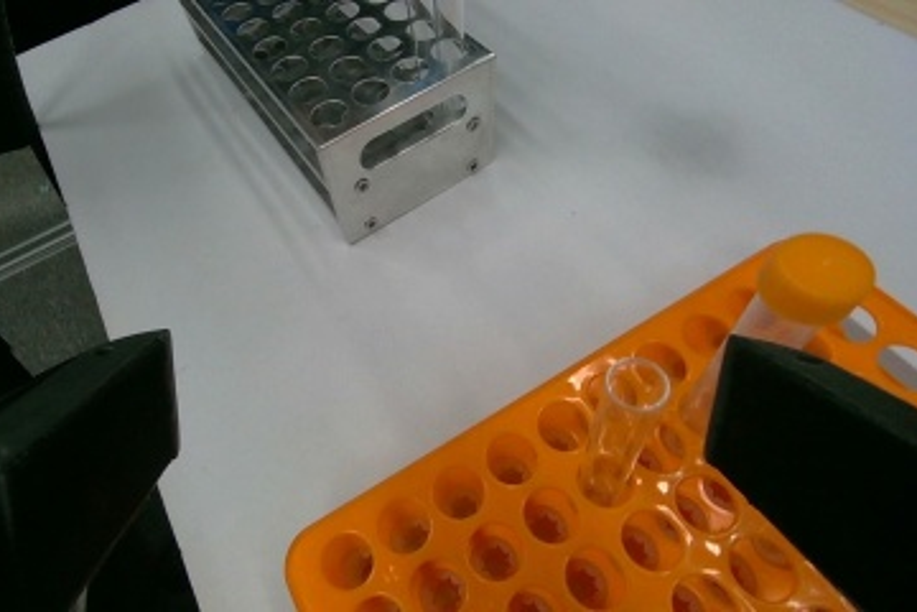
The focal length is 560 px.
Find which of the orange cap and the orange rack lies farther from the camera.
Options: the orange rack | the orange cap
the orange rack
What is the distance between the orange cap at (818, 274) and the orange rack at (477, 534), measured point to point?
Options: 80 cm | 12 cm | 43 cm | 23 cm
12 cm
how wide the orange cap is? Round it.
2 cm
